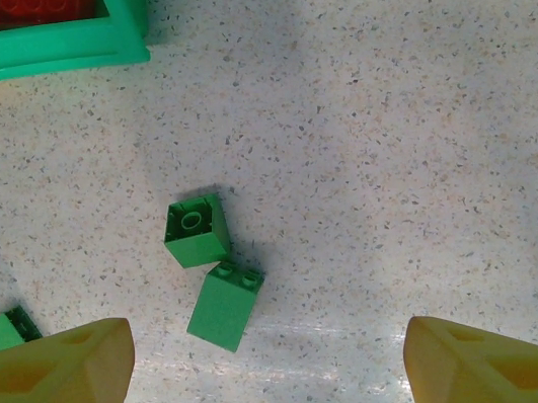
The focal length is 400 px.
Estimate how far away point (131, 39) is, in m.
0.22
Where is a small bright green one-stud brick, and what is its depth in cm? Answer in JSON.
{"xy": [11, 328], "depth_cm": 26.9}
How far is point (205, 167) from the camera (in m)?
0.26
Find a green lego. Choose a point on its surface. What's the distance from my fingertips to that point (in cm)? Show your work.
Where the fingertips would meet: at (267, 337), depth ~ 9.3 cm
Green lego: at (230, 288), depth ~ 22.7 cm
Forward = object depth - fingertip depth = 22.7 - 9.3 = 13.4 cm
Right of the fingertips ~ -1.9 cm
Down from the fingertips ~ 2.1 cm
Straight-line distance = sqrt(forward**2 + right**2 + down**2) = sqrt(13.4**2 + (-1.9)**2 + 2.1**2) = 13.7 cm
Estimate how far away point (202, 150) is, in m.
0.26
